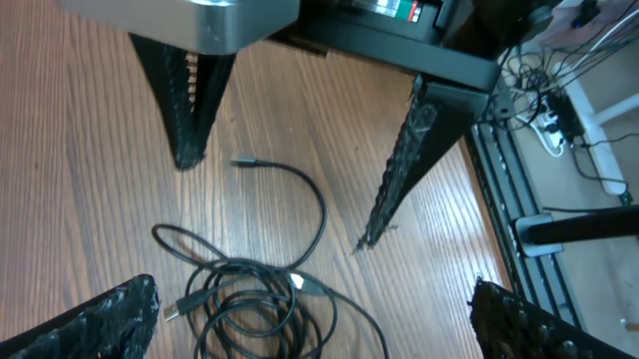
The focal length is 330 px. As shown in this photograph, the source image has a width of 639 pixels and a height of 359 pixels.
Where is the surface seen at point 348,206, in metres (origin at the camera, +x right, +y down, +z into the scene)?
(0.034, 0.032, 0.389)

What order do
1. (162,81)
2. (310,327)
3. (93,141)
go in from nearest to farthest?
(162,81)
(310,327)
(93,141)

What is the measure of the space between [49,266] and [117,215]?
80mm

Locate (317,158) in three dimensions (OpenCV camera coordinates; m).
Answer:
(-0.004, -0.027, 0.401)

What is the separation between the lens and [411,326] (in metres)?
0.359

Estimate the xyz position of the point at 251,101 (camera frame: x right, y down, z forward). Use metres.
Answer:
(-0.088, -0.100, 0.413)

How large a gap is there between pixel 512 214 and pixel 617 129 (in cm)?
162.0

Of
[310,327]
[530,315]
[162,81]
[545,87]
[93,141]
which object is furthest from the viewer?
[545,87]

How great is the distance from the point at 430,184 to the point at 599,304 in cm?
137.7

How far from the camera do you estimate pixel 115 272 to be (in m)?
0.341

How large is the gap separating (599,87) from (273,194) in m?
1.891

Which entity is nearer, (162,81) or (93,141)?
(162,81)

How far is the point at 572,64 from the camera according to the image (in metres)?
1.438

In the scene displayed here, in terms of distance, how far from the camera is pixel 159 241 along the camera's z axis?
13.97 inches

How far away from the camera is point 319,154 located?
40.3 centimetres

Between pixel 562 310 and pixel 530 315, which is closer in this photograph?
pixel 530 315

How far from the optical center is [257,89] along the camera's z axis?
1.372 feet

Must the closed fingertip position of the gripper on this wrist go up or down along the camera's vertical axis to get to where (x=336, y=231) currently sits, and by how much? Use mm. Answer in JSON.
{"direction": "down", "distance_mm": 27}

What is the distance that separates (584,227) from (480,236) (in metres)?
0.106

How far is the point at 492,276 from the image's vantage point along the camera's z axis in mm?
384

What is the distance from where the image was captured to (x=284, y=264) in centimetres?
36.2

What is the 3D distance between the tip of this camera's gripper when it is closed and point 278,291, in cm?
26.7

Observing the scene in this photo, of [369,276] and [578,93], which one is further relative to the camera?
[578,93]

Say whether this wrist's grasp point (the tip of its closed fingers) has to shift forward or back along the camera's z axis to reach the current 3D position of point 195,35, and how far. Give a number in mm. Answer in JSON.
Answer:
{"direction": "back", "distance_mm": 32}

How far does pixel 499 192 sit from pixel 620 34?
3.959 ft

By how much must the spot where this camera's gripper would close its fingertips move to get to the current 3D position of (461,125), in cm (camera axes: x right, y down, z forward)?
(4.8, -5.2, 1.3)

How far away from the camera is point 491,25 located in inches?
13.26
